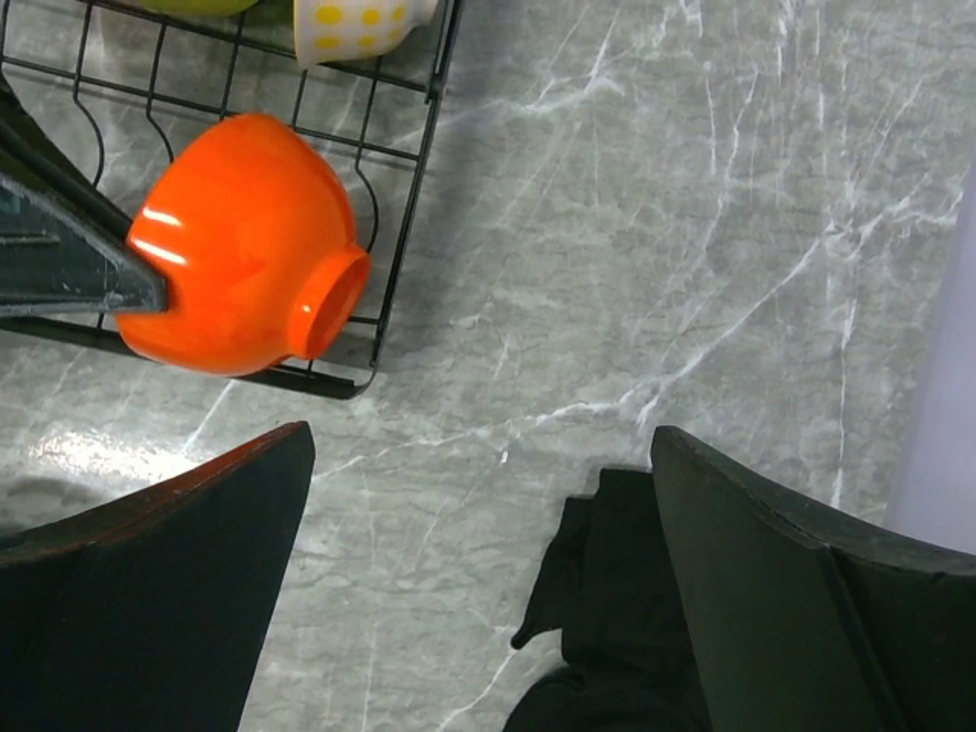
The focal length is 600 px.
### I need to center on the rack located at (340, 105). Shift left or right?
For the rack, it's left.

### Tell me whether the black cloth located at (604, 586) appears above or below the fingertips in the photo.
In the photo, the black cloth located at (604, 586) is below the fingertips.

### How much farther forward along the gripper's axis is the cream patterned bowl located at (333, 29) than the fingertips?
174 mm from the fingertips.

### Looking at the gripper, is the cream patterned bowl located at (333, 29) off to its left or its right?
It's left for the cream patterned bowl located at (333, 29).

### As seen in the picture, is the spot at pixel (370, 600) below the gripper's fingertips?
Yes.

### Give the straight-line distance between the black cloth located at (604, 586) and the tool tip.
The gap is 228 mm.

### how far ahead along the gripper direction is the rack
I'd say 239 mm.

